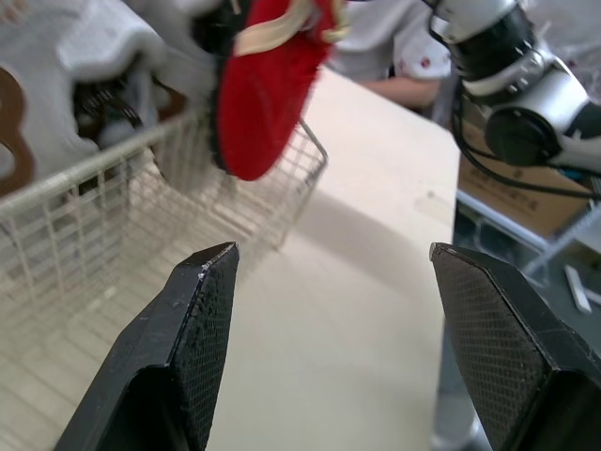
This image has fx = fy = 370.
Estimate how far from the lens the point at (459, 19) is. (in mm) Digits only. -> 279
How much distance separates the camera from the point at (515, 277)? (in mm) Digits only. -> 73
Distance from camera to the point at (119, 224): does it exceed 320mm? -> no
